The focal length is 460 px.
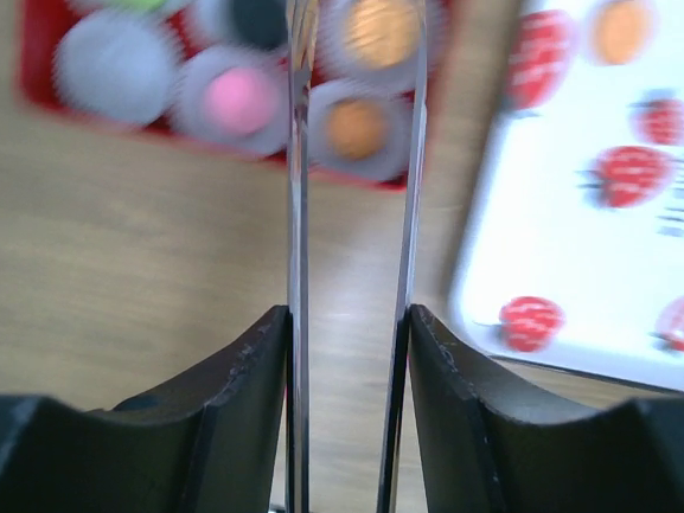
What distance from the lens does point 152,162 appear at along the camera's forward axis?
1.128 feet

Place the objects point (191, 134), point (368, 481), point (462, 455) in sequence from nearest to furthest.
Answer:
1. point (462, 455)
2. point (191, 134)
3. point (368, 481)

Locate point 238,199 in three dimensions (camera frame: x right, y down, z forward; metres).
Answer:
(-0.077, -0.042, 0.349)

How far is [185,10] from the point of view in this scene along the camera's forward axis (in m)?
0.305

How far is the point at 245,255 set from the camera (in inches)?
14.12

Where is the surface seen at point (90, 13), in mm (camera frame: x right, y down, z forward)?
(-163, -158, 304)

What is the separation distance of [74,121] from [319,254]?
0.663ft

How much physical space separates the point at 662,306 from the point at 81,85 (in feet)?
1.507

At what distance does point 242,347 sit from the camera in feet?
0.345

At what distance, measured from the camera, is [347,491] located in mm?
405

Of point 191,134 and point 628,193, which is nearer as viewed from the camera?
point 191,134

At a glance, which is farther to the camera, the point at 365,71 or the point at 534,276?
the point at 534,276

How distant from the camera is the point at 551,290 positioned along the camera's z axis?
0.359 metres

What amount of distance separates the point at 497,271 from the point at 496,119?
114 millimetres

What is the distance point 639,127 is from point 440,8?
0.560ft

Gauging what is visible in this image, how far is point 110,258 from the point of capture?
0.360m

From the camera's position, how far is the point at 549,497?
50 millimetres

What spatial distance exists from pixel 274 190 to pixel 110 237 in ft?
0.431

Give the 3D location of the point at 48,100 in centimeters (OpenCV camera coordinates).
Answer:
(-18.7, -9.9, 29.7)

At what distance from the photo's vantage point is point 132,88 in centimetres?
32.1

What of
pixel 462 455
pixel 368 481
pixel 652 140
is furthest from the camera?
pixel 368 481

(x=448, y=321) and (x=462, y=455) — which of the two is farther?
(x=448, y=321)

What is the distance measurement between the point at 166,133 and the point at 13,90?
0.123 meters
